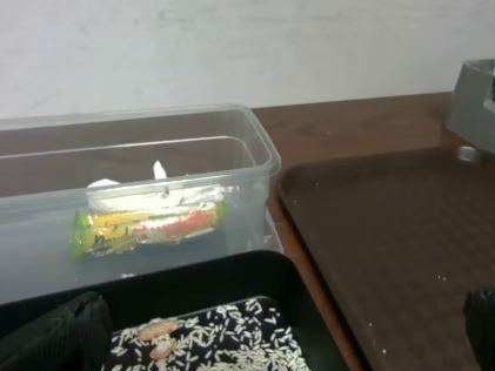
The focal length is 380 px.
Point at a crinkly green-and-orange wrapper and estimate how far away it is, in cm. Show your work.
Location: (113, 231)
Edges: (72, 235), (220, 222)
Apparent size = sqrt((220 - 72)^2 + (235 - 222)^2) = 149 px
Real size: about 9.8 cm
Depth = focal length * real size / apparent size = 380 * 9.8 / 149 = 25.0 cm
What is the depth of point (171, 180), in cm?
25.2
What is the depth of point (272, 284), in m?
0.292
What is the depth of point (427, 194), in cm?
43.1
